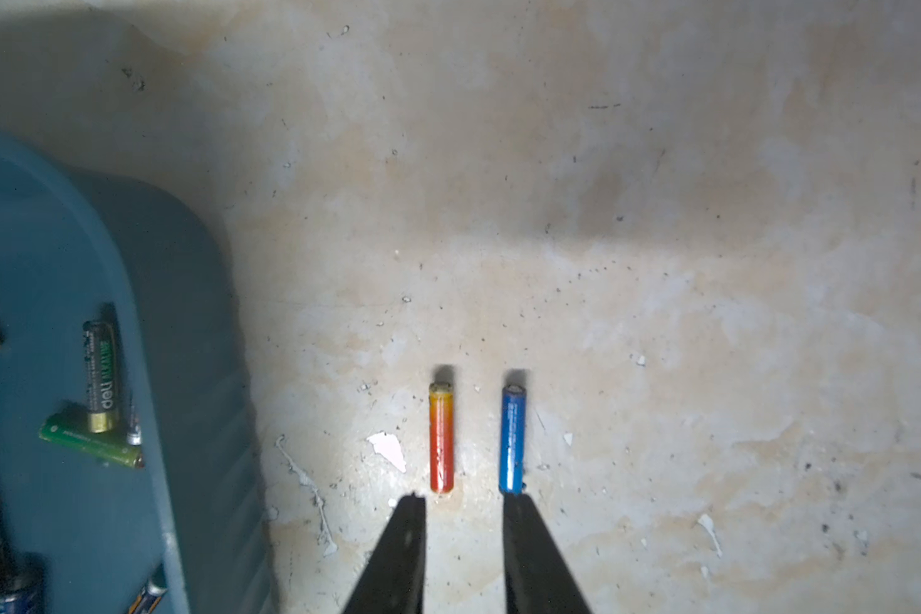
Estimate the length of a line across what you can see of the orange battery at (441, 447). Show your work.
Physical size ≈ 4.4 cm
Opposite edges: (441, 382), (442, 493)
Size in the image = √((442 - 441)² + (493 - 382)²) = 111 px
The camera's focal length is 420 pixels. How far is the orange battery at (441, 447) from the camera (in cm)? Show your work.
Depth = focal length × physical size / size in the image = 420 × 4.4 / 111 = 16.6 cm
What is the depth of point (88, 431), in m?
0.177
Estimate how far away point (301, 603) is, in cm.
19.5
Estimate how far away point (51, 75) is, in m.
0.170
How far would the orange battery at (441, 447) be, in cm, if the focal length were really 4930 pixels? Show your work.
Depth = focal length × physical size / size in the image = 4930 × 4.4 / 111 = 195.4 cm
